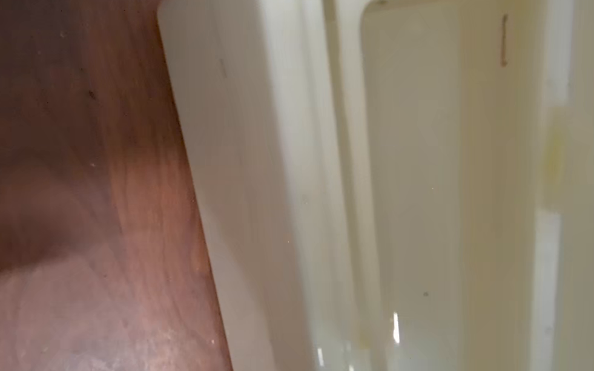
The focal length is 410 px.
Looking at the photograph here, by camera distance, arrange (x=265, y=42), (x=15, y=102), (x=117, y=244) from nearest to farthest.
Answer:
1. (x=265, y=42)
2. (x=15, y=102)
3. (x=117, y=244)

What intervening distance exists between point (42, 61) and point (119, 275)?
0.066 m

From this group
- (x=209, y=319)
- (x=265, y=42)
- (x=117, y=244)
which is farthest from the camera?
(x=209, y=319)

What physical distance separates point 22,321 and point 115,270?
0.029 meters

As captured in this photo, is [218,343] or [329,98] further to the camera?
[218,343]

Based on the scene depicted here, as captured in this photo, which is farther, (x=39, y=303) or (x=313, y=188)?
(x=39, y=303)

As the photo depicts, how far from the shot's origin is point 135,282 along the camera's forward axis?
0.443ft

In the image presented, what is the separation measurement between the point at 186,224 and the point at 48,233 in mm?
42

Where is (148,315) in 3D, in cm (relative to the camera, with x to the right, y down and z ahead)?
(-5.2, 4.2, 13.9)

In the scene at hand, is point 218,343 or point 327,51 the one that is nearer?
point 327,51

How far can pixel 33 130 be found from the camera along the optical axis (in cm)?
11.3

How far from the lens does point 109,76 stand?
0.121m

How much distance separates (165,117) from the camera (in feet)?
0.432

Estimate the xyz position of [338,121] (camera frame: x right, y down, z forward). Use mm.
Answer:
(7, -11, 77)

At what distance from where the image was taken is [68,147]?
0.118 metres

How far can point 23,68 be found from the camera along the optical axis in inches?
4.29

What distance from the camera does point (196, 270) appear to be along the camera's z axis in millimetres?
146

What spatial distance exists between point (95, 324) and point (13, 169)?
5.3 centimetres

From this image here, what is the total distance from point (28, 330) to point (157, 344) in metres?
0.041

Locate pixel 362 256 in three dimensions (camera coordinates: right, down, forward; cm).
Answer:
(1.3, 1.4, 8.3)

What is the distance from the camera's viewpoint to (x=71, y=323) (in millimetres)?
126

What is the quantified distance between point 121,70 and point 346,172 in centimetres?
8.3

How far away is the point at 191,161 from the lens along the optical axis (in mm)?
135
